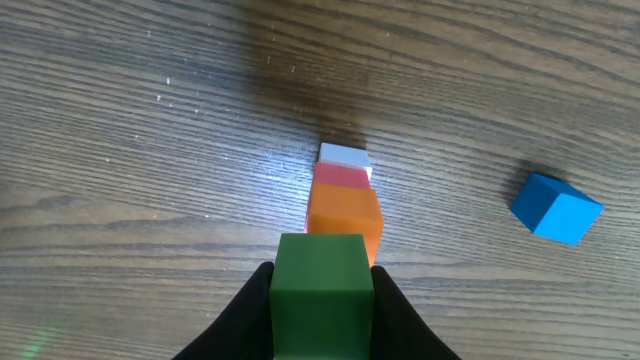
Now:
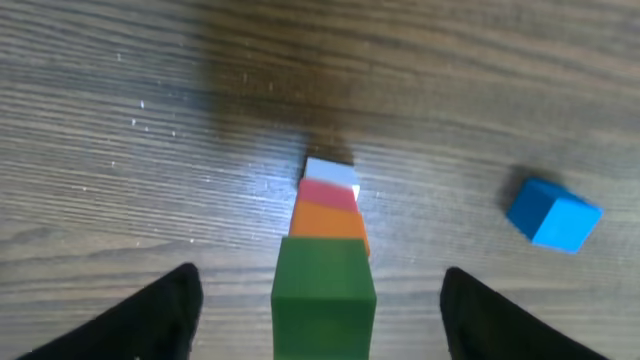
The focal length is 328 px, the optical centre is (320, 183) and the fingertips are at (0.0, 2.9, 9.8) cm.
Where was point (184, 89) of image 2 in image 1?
[209, 68]
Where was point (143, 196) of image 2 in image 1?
[163, 170]
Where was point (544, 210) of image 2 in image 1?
[546, 204]
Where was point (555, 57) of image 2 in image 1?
[568, 56]
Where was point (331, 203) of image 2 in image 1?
[345, 186]
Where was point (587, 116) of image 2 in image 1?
[595, 115]
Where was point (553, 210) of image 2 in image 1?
[555, 204]
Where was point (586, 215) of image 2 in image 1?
[587, 210]
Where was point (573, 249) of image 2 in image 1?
[572, 242]
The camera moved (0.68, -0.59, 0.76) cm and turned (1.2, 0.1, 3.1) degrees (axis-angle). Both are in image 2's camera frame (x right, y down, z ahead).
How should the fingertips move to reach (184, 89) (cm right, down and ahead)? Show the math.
Same point in image 1: (209, 68)
Lens distortion: small
Without the rotation = (209, 68) rotated by (-1.2, -0.1, -3.1) degrees = (203, 82)
Shift in x = 203 - 184 = 19 px
Pixels from centre = 203 - 320 = -117 px
Depth = (focal length × move right - pixels from centre × move ahead) / shift = (328 × 0.68 - (-117) × 0.76) / 19 = (223.04 - (-88.92)) / 19 = 311.96 / 19 = 16.4 cm
Right of the camera = (x - centre x) × depth / focal length = (184 - 320) × 16.4 / 328 = -6.8 cm
Down from the camera = (y - centre y) × depth / focal length = (89 - 183) × 16.4 / 328 = -4.7 cm
Offset = (right, down, depth) - fingertips = (-6.8, -4.7, 16.4) - (0.0, 2.9, 9.8) = (-6.8, -7.6, 6.6) cm
Between the fingers? no
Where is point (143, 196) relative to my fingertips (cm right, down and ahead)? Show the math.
Same point in image 1: (163, 170)
Lens distortion: small
Without the rotation = (163, 170) rotated by (-1.2, -0.1, -3.1) degrees = (162, 185)
Shift in x = 162 - 143 = 19 px
Pixels from centre = 162 - 320 = -158 px
Depth = (focal length × move right - pixels from centre × move ahead) / shift = (328 × 0.68 - (-158) × 0.76) / 19 = (223.04 - (-120.08)) / 19 = 343.12 / 19 = 18.1 cm
Right of the camera = (x - centre x) × depth / focal length = (143 - 320) × 18.1 / 328 = -9.8 cm
Down from the camera = (y - centre y) × depth / focal length = (196 - 183) × 18.1 / 328 = 0.7 cm
Offset = (right, down, depth) - fingertips = (-9.8, 0.7, 18.1) - (0.0, 2.9, 9.8) = (-9.8, -2.2, 8.3) cm
Between the fingers? no
